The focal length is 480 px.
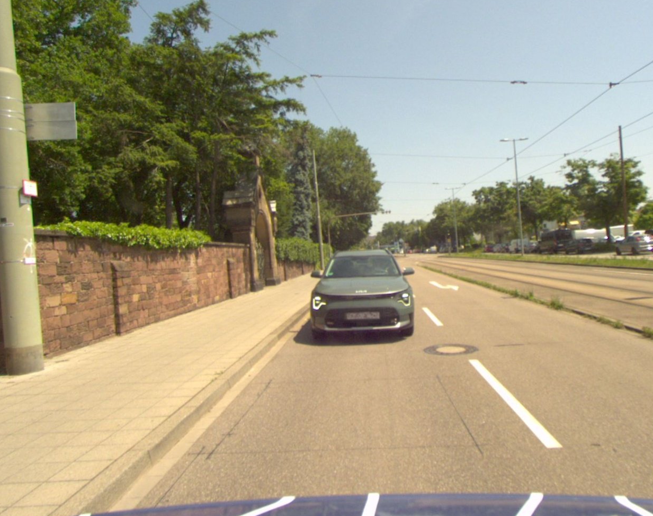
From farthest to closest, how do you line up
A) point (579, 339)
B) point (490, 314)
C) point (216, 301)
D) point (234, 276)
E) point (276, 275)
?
point (276, 275), point (234, 276), point (216, 301), point (490, 314), point (579, 339)

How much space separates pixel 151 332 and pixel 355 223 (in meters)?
49.8

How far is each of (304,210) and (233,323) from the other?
36777 millimetres

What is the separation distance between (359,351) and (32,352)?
457 centimetres

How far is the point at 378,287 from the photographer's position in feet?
27.6

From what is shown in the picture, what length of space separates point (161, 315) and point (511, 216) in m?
68.3

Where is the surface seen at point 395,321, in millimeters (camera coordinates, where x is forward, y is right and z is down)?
(7781, 1164, 1027)

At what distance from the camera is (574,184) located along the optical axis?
4589cm

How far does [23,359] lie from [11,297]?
0.80 metres

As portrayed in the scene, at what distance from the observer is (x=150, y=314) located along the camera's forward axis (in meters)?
11.2

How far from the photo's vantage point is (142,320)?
1088 cm

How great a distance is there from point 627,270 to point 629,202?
90.3 feet

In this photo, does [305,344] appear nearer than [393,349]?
No

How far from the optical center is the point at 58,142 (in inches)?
272

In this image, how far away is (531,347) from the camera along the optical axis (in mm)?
7567

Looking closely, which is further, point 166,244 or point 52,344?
point 166,244

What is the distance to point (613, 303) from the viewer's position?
11.5 metres

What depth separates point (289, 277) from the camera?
27.4 meters

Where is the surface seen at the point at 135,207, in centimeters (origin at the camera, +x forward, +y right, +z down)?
(3166, -1175, -320)

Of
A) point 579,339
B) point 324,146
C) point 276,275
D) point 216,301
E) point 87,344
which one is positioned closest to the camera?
point 579,339

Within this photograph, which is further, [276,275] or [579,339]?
[276,275]

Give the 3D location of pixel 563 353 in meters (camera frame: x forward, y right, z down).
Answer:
(7.07, 3.66, 1.46)

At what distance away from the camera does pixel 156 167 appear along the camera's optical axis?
17.7 m
